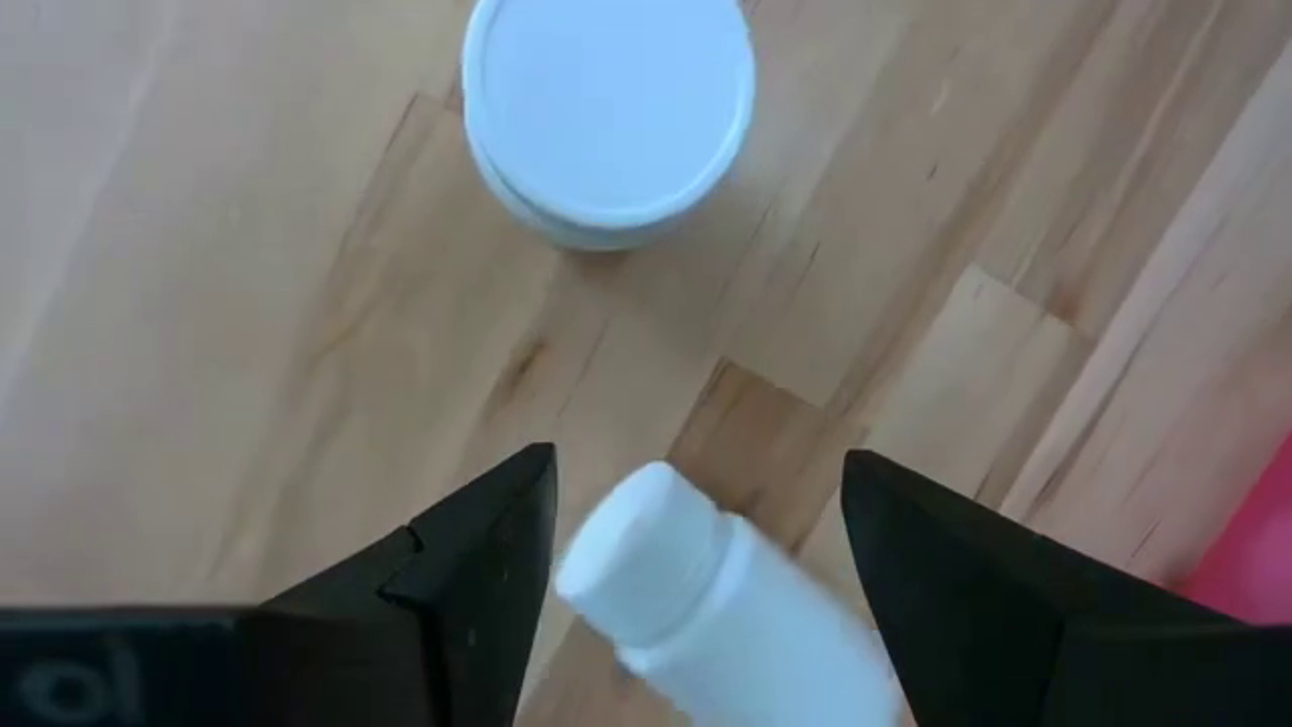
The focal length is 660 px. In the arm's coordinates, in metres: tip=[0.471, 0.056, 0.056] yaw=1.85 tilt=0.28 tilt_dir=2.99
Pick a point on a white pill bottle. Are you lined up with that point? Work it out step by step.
White pill bottle: at (707, 594)
Where the gripper would land: (668, 430)
Gap right in the image ~ 0.003 m
Gap up in the image ~ -0.027 m
Image right, in the arm's axes = (cos(yaw), sin(yaw)) = (cos(1.85), sin(1.85)) = (-0.276, 0.961)
Image up, in the arm's axes = (-sin(yaw), cos(yaw)) = (-0.961, -0.276)
Move = gap right * image right + gap up * image up = 0.003 * (-0.276, 0.961) + (-0.027) * (-0.961, -0.276) = (0.025, 0.010) m
Goal = tip + move = (0.471, 0.056) + (0.025, 0.010) = (0.496, 0.066) m
Length of the move = sqrt(0.025**2 + 0.010**2) = 0.027 m
Lined up (within 0.02 m)? 0.027 >= 0.02, so no
